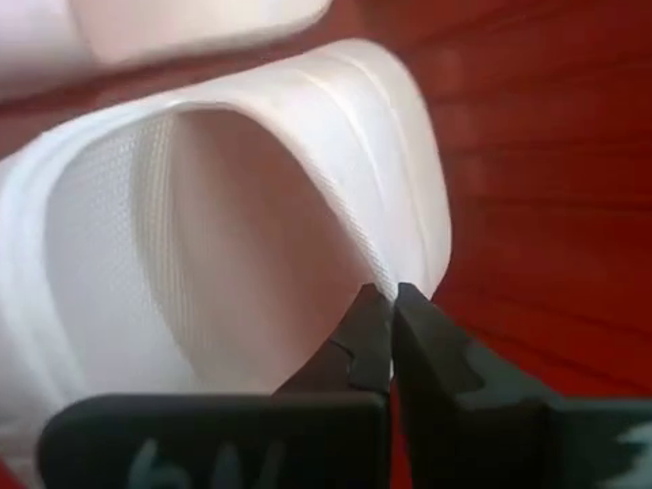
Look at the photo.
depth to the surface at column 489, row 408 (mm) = 54
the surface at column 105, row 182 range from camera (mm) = 125
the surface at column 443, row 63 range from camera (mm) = 238
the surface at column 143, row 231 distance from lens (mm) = 137
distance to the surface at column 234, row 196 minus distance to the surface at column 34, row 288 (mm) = 30
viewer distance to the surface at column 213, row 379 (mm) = 147
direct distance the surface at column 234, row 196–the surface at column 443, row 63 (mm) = 160
